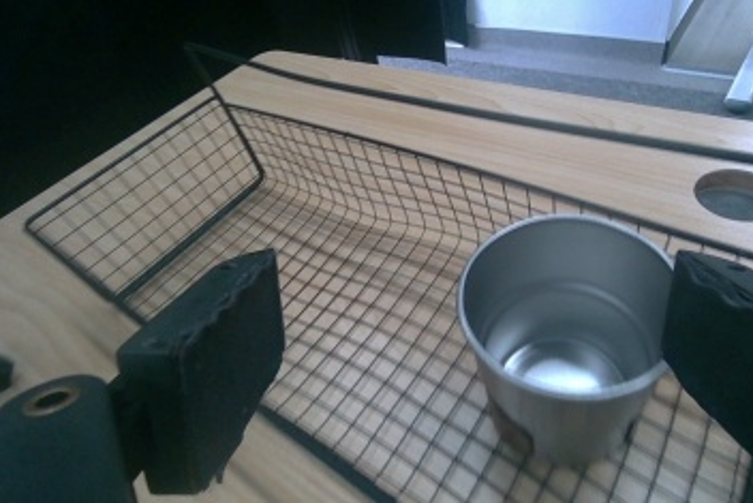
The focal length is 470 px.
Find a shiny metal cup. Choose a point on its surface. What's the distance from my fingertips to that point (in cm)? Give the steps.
Where the fingertips would meet: at (468, 272), depth: about 11.2 cm
Shiny metal cup: at (565, 281), depth: about 21.3 cm
Ahead = object depth - fingertip depth = 21.3 - 11.2 = 10.1 cm
Right of the fingertips: about 5.3 cm
Down from the fingertips: about 1.0 cm
Distance = sqrt(ahead^2 + right^2 + down^2) = sqrt(10.1^2 + 5.3^2 + 1.0^2) = 11.4 cm
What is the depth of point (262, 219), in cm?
35.8
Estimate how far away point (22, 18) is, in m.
0.902
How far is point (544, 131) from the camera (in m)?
0.376
